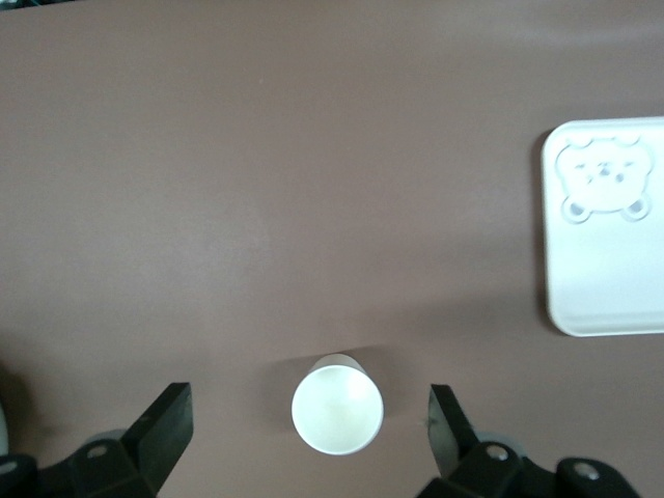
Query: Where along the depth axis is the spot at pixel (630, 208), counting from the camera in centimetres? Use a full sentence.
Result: The range from the camera to the spot at pixel (630, 208) is 42.0 centimetres.
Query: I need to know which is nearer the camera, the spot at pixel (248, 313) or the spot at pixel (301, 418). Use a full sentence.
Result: Between the spot at pixel (248, 313) and the spot at pixel (301, 418), the one closer to the camera is the spot at pixel (301, 418).
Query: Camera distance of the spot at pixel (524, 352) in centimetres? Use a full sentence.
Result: The distance from the camera to the spot at pixel (524, 352) is 42.4 centimetres.
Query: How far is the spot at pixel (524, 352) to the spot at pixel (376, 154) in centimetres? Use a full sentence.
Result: Taking depth into account, the spot at pixel (524, 352) and the spot at pixel (376, 154) are 26.2 centimetres apart.
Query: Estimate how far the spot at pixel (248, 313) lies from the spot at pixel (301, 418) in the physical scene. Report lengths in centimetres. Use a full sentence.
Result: Measured point to point, the spot at pixel (301, 418) and the spot at pixel (248, 313) are 13.2 centimetres apart.
